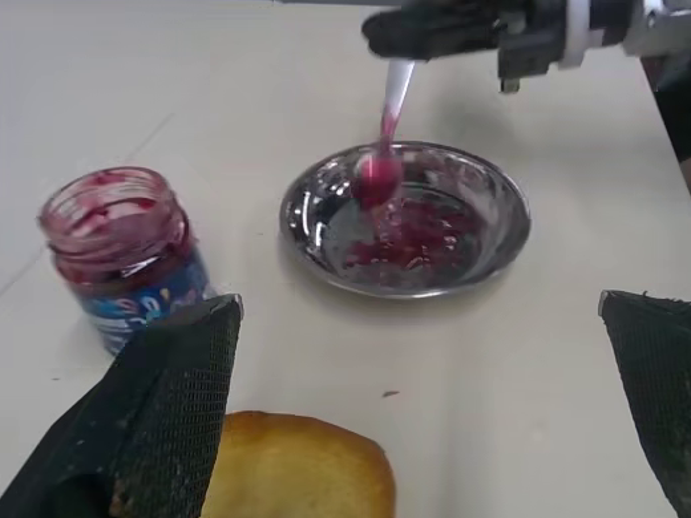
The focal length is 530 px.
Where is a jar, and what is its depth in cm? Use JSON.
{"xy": [116, 227], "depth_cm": 20.6}
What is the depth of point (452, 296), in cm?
27.5
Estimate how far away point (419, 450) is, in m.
0.215
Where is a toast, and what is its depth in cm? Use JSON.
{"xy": [298, 508], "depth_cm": 18.0}
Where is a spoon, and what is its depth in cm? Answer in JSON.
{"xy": [378, 178], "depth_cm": 30.9}
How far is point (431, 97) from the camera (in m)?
0.428
